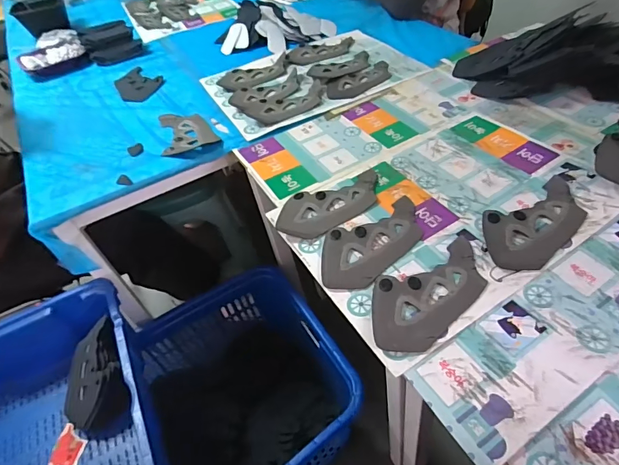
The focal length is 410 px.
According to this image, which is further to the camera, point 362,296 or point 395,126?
point 395,126

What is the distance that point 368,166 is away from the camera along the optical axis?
0.824 m

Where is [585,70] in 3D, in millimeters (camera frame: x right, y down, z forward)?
(619, -362, 862)

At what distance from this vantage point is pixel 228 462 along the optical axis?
102.1cm

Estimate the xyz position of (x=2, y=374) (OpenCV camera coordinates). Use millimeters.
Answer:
(-733, 342, 1059)

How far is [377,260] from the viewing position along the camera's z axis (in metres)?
0.647

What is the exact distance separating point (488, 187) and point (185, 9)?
1531 mm

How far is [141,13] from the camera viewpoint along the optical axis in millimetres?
1750

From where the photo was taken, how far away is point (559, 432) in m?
0.437

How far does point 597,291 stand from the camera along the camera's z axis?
0.541m

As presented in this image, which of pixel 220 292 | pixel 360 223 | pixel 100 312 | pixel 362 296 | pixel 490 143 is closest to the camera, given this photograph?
pixel 362 296

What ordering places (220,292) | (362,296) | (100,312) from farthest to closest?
(220,292) > (100,312) > (362,296)

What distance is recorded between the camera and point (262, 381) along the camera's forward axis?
1.176 meters

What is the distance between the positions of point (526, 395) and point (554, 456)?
0.214 feet

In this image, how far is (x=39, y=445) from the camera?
3.021 feet

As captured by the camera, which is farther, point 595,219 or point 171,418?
point 171,418

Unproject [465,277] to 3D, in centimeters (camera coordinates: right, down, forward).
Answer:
(23.3, 6.8, 59.1)

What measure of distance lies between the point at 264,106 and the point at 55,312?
680mm

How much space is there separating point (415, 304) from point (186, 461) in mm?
767

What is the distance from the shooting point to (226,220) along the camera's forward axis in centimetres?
147.7

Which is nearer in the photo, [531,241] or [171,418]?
[531,241]

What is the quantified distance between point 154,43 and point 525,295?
1.463m

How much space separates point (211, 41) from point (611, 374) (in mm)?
1458
